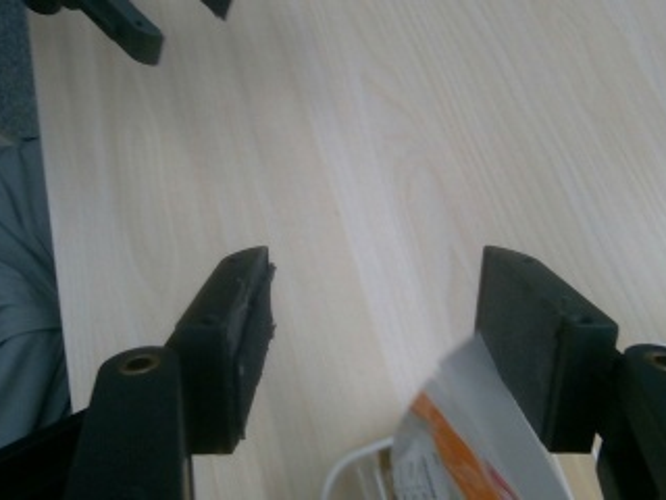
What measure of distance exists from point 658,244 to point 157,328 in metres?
0.362

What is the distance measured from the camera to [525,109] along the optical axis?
1.191 ft

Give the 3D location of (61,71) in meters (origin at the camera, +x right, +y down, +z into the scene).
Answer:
(-0.204, -0.134, 0.337)

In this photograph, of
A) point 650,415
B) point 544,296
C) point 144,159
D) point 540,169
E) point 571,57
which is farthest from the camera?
point 571,57

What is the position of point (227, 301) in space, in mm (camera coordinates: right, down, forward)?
(-18, 9, 77)

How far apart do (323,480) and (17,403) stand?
8.15 inches

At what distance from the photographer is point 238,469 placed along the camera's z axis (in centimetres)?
26.5

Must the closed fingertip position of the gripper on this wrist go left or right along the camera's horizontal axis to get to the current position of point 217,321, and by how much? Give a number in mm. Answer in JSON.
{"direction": "left", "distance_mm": 27}

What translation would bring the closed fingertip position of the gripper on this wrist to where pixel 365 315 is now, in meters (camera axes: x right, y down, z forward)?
(0.012, 0.037, 0.188)

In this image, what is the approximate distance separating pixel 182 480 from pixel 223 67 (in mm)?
353

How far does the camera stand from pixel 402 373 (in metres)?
0.290

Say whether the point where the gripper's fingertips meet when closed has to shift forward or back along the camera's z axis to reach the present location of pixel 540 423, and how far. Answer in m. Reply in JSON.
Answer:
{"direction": "back", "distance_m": 0.037}

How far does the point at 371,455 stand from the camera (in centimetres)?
27.1

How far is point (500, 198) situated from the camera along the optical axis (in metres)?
0.336

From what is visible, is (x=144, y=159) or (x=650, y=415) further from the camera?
(x=144, y=159)

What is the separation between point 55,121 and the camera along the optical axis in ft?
1.064

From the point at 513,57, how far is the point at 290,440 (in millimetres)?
346

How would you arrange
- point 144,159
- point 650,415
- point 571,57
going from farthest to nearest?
point 571,57 > point 144,159 > point 650,415

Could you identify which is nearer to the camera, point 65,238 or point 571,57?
point 65,238

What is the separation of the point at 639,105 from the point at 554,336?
1.308 feet

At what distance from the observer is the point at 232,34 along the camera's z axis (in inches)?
14.22

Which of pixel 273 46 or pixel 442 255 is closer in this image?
pixel 442 255

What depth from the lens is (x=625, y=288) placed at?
32.2 cm

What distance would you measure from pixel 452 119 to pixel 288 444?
0.865ft

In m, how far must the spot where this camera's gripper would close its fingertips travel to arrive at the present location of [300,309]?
0.191

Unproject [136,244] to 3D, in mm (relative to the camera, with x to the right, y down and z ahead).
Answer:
(-131, -4, 302)

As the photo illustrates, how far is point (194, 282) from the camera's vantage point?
0.297 meters
